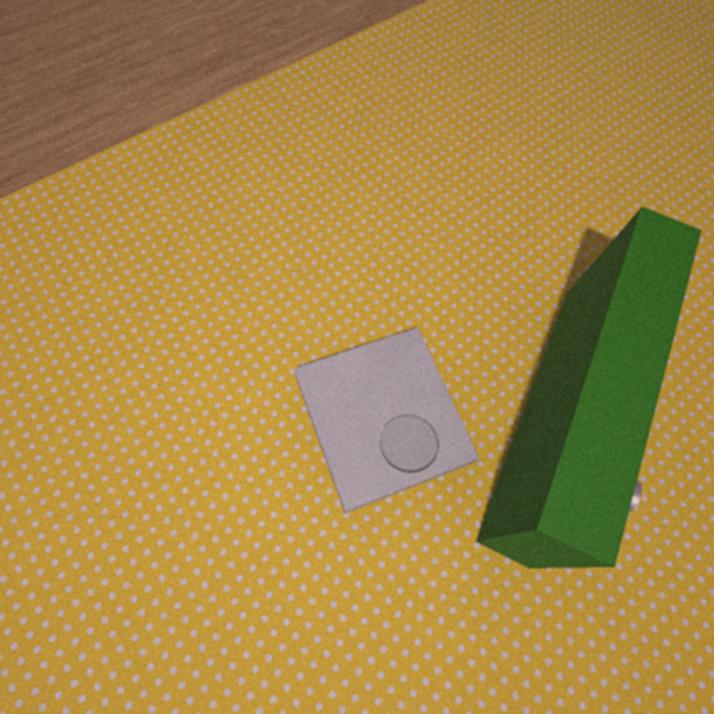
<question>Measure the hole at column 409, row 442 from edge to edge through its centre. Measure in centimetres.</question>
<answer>4.1</answer>
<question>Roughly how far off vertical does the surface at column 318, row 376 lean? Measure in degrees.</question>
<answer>90</answer>
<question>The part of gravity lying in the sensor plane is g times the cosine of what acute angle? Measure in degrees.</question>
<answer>67</answer>
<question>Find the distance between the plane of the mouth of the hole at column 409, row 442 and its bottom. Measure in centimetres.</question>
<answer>0.6</answer>
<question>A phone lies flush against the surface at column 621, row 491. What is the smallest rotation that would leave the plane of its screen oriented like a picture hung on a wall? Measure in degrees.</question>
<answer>90</answer>
